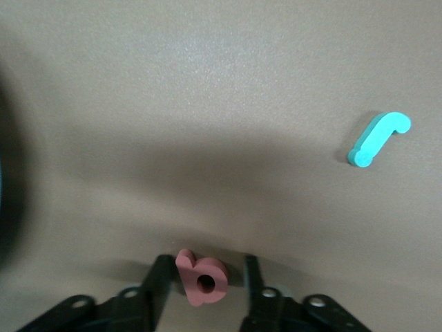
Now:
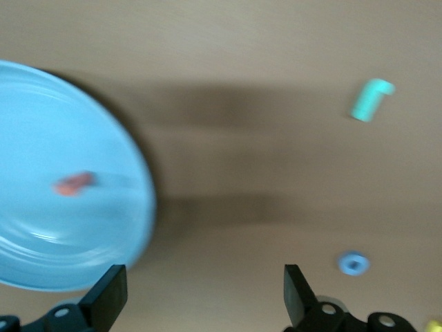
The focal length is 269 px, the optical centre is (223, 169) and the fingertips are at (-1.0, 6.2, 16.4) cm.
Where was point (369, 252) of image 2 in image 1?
out of view
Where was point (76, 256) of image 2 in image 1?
out of view
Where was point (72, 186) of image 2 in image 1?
out of view
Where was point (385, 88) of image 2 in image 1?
[398, 123]
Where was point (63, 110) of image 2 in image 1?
out of view
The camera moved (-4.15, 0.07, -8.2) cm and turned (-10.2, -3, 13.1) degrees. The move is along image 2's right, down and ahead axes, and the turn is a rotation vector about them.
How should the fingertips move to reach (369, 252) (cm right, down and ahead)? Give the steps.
Match in image 1: out of view, so can't triangulate
Depth by eye ≈ 27.0 cm
Right of the camera ≈ 14.9 cm
Down from the camera ≈ 8.5 cm
Offset = (right, down, depth) - fingertips = (14.9, 8.5, 27.0) - (-1.0, 6.2, 16.4) = (15.9, 2.3, 10.6) cm
Would closing now pinch that exact spot? no
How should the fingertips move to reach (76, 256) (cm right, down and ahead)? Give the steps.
Match in image 1: out of view, so can't triangulate
Depth by eye ≈ 25.1 cm
Right of the camera ≈ -13.9 cm
Down from the camera ≈ 8.2 cm
Offset = (right, down, depth) - fingertips = (-13.9, 8.2, 25.1) - (-1.0, 6.2, 16.4) = (-12.9, 2.0, 8.7) cm
Would closing now pinch that exact spot? no
